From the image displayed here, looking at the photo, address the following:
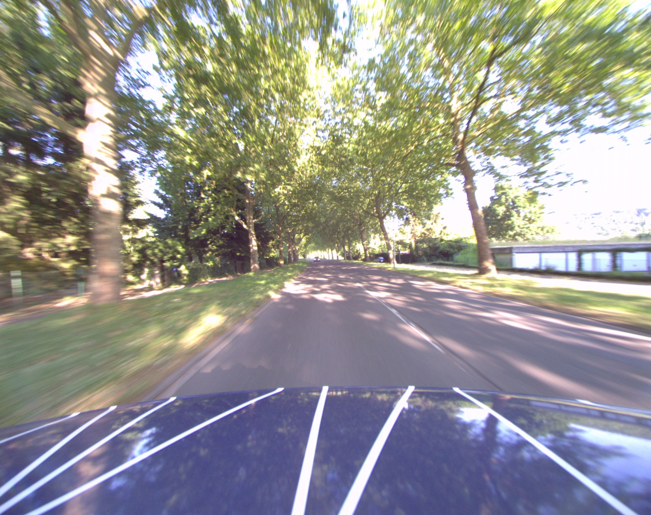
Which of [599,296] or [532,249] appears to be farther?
[532,249]

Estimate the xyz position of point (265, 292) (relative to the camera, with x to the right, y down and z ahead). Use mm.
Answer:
(-2569, 1507, 10749)

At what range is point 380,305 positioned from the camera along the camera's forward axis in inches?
316

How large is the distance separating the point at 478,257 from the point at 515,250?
1695 centimetres

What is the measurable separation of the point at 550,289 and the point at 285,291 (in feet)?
34.7

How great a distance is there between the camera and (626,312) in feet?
18.3

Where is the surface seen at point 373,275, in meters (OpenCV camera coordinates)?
(3.56, 1.31, 18.73)

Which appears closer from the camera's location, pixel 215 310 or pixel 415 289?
pixel 215 310

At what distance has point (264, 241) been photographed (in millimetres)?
35499

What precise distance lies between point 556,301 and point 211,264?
2521 centimetres

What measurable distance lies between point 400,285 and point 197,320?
9.51 metres

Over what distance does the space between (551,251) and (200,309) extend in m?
32.4

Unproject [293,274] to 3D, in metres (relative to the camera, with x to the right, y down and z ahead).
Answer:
(-2.54, 1.37, 20.03)

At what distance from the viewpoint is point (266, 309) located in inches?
319

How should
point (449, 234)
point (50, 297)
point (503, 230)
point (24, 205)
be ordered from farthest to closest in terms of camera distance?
1. point (503, 230)
2. point (449, 234)
3. point (50, 297)
4. point (24, 205)

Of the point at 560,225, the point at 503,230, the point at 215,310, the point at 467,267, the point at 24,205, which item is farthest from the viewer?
the point at 503,230

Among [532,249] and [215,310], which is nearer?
[215,310]

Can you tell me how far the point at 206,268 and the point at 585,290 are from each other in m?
25.2

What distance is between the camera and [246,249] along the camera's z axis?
29437mm

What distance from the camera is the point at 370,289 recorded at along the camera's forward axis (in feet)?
37.2

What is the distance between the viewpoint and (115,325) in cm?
556

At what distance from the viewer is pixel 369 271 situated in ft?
75.2

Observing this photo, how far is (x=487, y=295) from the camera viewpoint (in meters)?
8.79
